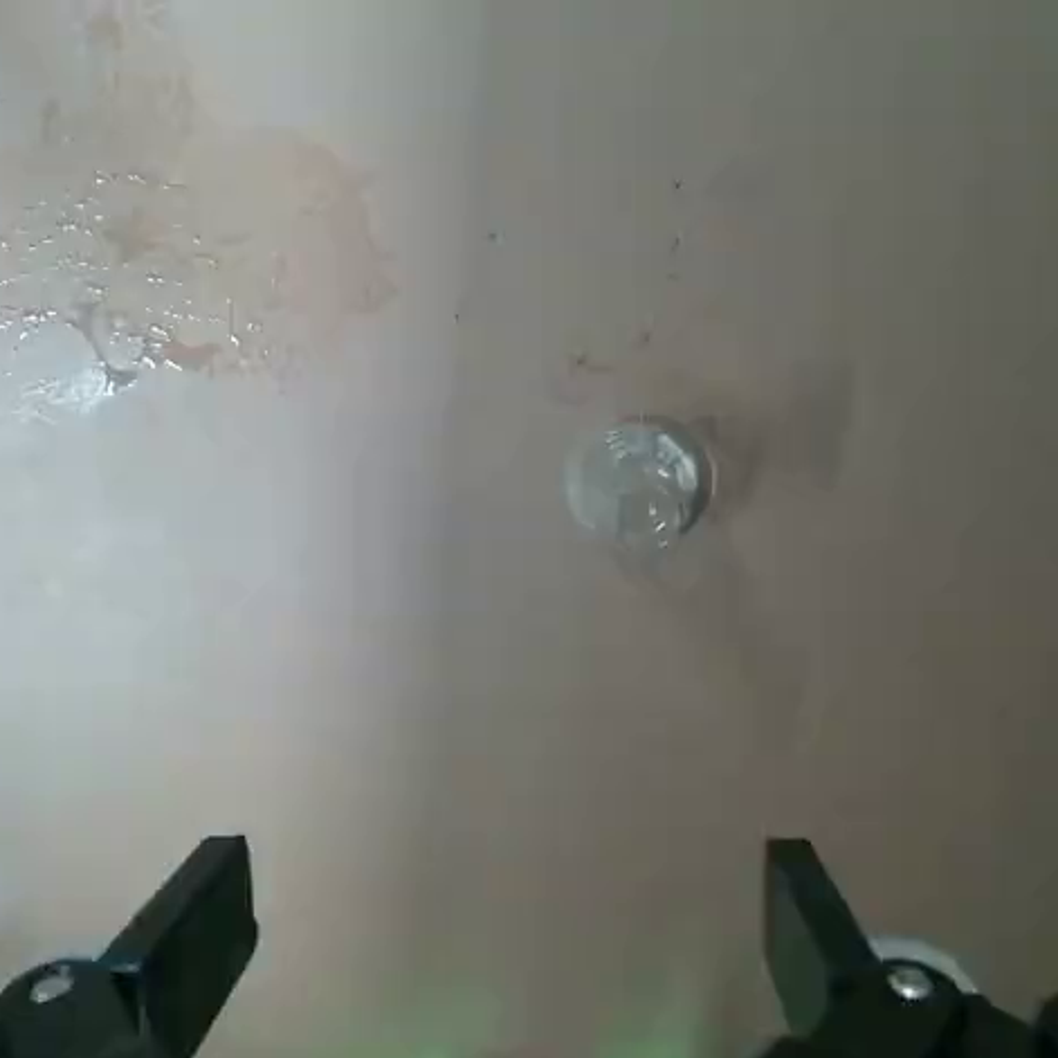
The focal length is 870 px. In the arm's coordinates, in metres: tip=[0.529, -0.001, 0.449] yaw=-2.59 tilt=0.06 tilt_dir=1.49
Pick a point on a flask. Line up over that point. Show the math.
Flask: at (636, 484)
Going straight down, the gripper lands at: (574, 516)
Gap right in the image ~ 0.042 m
Gap up in the image ~ 0.022 m
Image right, in the arm's axes = (cos(yaw), sin(yaw)) = (cos(-2.59), sin(-2.59)) = (-0.852, -0.524)
Image up, in the arm's axes = (-sin(yaw), cos(yaw)) = (0.524, -0.852)
Move = gap right * image right + gap up * image up = 0.042 * (-0.852, -0.524) + 0.022 * (0.524, -0.852) = (-0.024, -0.041) m
Goal = tip + move = (0.529, -0.001) + (-0.024, -0.041) = (0.505, -0.042) m
Distance to move = sqrt((-0.024)**2 + (-0.041)**2) = 0.048 m
Lined up before the move (within 0.02 m)? 0.048 >= 0.02, so no
